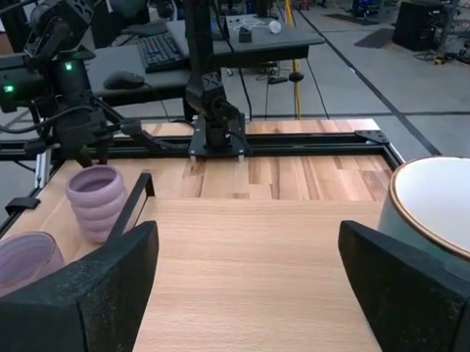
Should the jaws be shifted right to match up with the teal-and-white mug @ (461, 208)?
yes
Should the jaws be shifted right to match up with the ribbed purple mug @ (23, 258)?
no
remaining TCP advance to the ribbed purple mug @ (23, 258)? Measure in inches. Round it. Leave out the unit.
10
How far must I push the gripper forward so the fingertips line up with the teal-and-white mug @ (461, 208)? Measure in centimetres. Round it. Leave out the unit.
6
